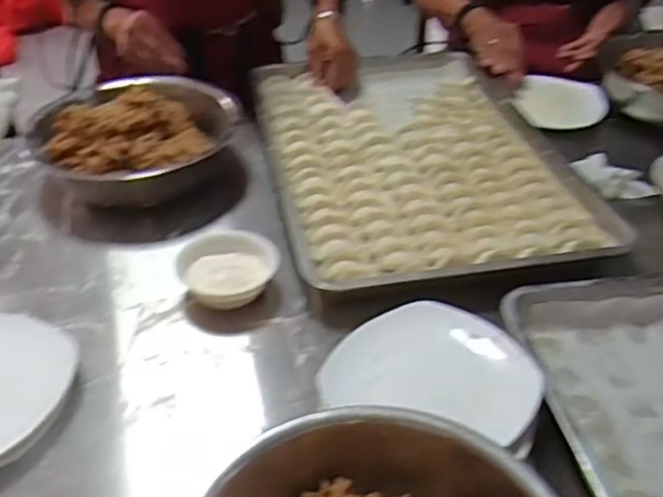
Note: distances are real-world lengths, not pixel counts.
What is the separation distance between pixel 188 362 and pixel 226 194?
0.281 meters

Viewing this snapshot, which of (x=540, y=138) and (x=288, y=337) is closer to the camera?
(x=288, y=337)

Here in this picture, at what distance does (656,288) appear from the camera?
27.85 inches

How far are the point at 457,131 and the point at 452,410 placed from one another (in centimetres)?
52.0

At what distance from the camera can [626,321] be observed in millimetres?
712

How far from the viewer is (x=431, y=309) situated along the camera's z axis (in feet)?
2.201

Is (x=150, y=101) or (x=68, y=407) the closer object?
(x=68, y=407)

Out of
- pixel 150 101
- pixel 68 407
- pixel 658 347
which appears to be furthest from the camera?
pixel 150 101

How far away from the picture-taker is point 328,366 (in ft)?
2.065

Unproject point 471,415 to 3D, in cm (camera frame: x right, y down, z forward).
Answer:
(12.2, 14.7, 58.6)

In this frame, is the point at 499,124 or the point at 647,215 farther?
the point at 499,124

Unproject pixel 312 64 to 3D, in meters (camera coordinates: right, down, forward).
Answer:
(-0.031, -0.292, 1.092)

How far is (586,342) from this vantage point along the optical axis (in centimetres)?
70.6

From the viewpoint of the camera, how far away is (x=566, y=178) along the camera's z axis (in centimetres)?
89.3

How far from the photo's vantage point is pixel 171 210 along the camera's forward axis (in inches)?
34.37

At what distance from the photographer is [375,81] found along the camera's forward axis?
116.5 cm

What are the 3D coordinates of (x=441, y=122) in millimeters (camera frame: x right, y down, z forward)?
(165, -189, 1026)

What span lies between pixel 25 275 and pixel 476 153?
23.83 inches

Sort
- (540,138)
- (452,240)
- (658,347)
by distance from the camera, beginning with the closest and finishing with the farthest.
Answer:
(658,347), (452,240), (540,138)

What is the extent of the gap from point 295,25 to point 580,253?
783 mm

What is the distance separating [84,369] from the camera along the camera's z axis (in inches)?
25.86

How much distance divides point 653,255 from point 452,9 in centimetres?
63.4

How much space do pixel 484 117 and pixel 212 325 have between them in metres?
0.551
